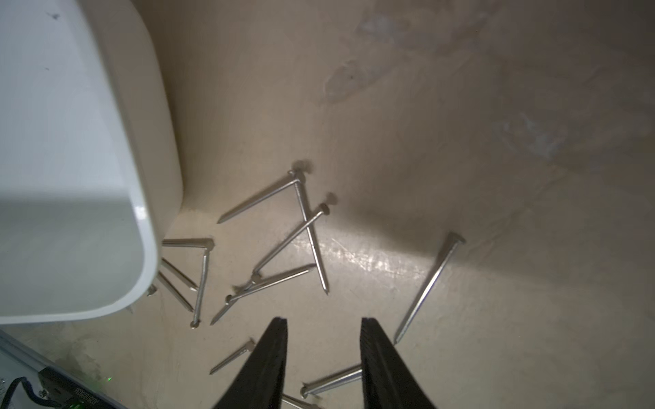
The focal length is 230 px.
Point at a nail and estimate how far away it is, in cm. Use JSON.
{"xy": [453, 240], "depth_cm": 11.1}
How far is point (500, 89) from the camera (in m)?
0.090
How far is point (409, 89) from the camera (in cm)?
10.0
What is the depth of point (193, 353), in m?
0.211
